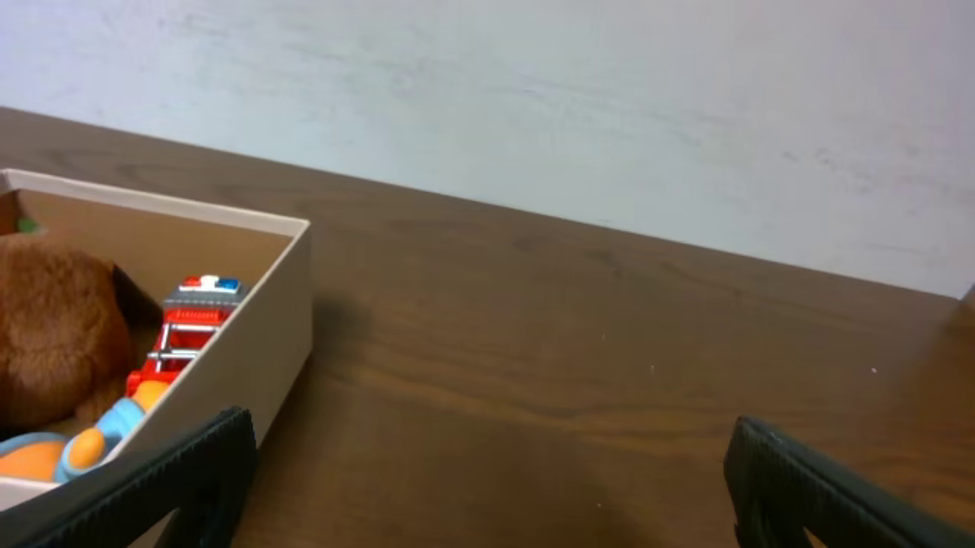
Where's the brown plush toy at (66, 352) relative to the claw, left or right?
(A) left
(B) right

A

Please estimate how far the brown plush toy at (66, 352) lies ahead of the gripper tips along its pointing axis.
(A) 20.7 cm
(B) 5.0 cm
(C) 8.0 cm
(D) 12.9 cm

D

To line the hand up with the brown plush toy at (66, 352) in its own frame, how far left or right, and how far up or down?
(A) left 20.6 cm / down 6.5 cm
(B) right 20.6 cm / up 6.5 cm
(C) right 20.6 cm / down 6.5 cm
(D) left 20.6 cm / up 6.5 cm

A

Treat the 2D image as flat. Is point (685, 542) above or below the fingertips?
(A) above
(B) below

B

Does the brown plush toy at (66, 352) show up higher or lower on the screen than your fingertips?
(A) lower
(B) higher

B

